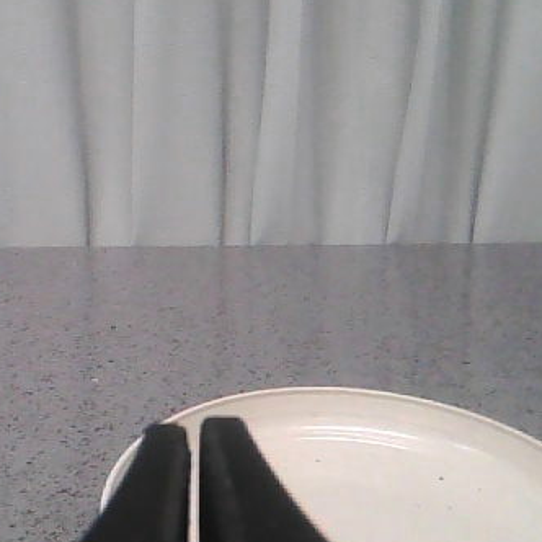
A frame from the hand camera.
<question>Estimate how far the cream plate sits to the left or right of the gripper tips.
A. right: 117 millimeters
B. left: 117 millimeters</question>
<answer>A</answer>
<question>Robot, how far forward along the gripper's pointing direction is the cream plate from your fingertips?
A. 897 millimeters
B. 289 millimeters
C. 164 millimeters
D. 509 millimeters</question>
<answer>C</answer>
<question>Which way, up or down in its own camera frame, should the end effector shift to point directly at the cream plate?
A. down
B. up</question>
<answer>A</answer>
